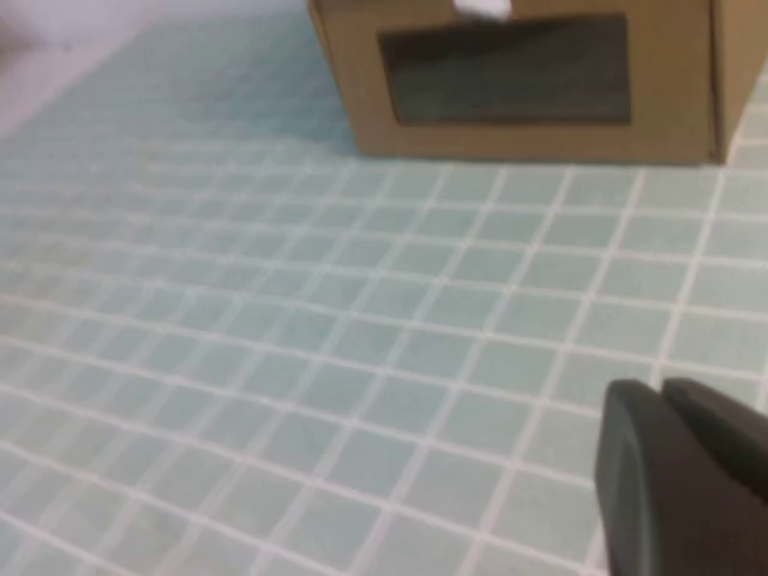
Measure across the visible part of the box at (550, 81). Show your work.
Physical span ≈ 27.8 cm
Opposite edges: (337, 81), (754, 81)
Span in pixels = 754 - 337 = 417 px
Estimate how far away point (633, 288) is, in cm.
39.5
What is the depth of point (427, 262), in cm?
46.5
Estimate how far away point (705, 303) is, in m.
0.372
